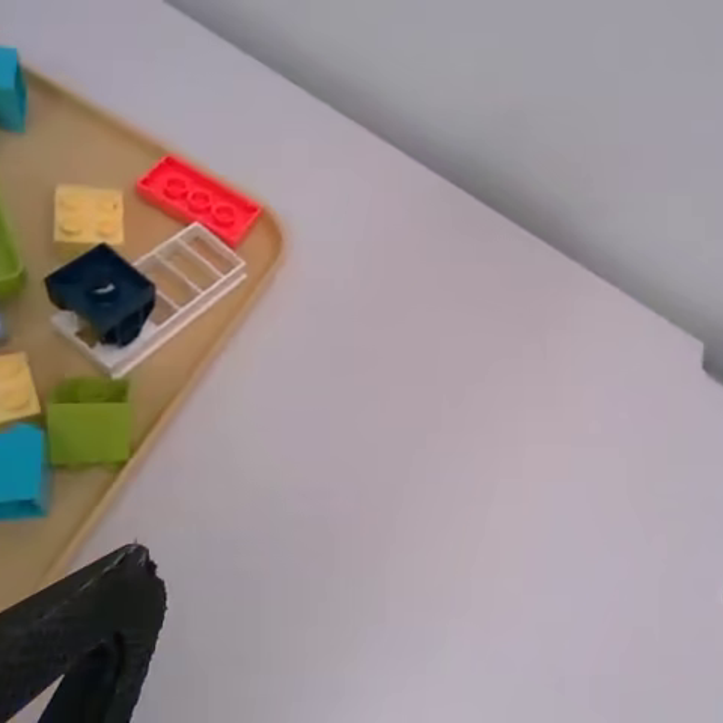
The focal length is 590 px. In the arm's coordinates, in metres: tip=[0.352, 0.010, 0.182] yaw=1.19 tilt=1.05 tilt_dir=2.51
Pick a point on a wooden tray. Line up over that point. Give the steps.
Wooden tray: at (73, 143)
Spot straight below the gripper: (257, 669)
Error right in the picture ≈ -0.150 m
Error up in the picture ≈ 0.273 m
Picture right, in the arm's axes = (cos(yaw), sin(yaw)) = (cos(1.19), sin(1.19)) = (0.372, 0.928)
Picture up, in the arm's axes = (-sin(yaw), cos(yaw)) = (-0.928, 0.372)
Move = error right × picture right + error up × picture up = -0.150 × (0.372, 0.928) + 0.273 × (-0.928, 0.372) = (-0.309, -0.038) m
New position = tip + move = (0.352, 0.010) + (-0.309, -0.038) = (0.043, -0.028) m
Length of the move = √((-0.309)² + (-0.038)²) = 0.311 m
Lined up already (within 0.02 m)? 0.311 ≥ 0.02, so no
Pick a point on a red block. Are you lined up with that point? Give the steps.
Red block: at (183, 192)
Spot straight below the gripper: (257, 669)
Error right in the picture ≈ -0.085 m
Error up in the picture ≈ 0.252 m
Picture right, in the arm's axes = (cos(yaw), sin(yaw)) = (cos(1.19), sin(1.19)) = (0.372, 0.928)
Picture up, in the arm's axes = (-sin(yaw), cos(yaw)) = (-0.928, 0.372)
Move = error right × picture right + error up × picture up = -0.085 × (0.372, 0.928) + 0.252 × (-0.928, 0.372) = (-0.265, 0.015) m
New position = tip + move = (0.352, 0.010) + (-0.265, 0.015) = (0.087, 0.025) m
Length of the move = √((-0.265)² + 0.015²) = 0.265 m
Lined up (within 0.02 m)? 0.265 ≥ 0.02, so no
